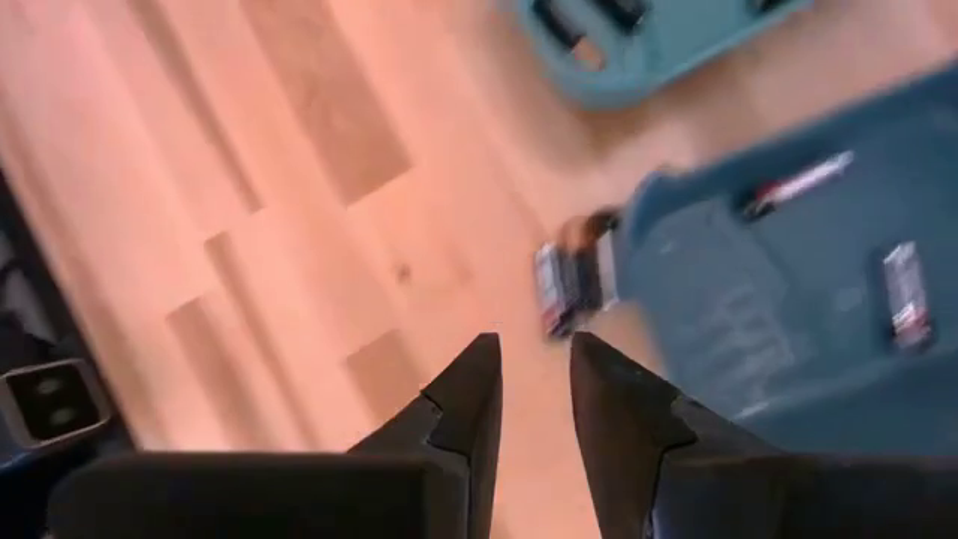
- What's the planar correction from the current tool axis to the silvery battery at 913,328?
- right: 19.3 cm, down: 4.8 cm
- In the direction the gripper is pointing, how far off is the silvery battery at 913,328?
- ~11.0 cm
